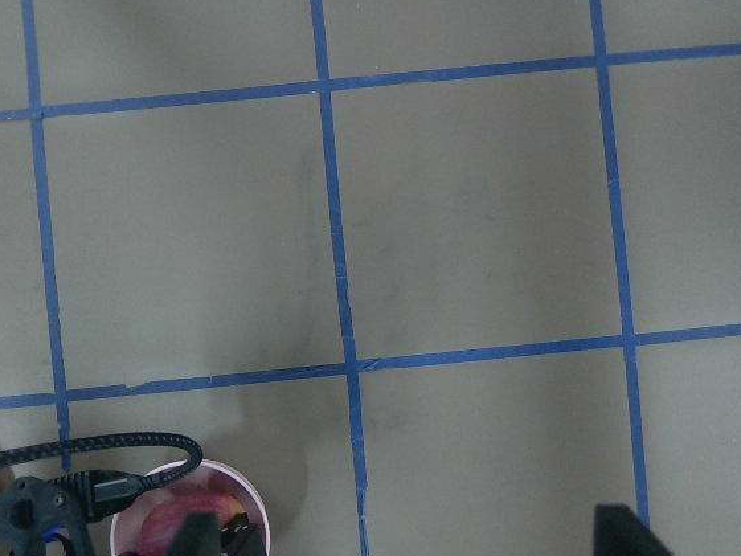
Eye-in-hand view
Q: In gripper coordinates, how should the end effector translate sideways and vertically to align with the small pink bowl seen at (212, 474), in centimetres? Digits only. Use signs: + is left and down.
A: 13.0, 11.4
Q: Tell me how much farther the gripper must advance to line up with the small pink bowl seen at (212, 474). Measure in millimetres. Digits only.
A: 317
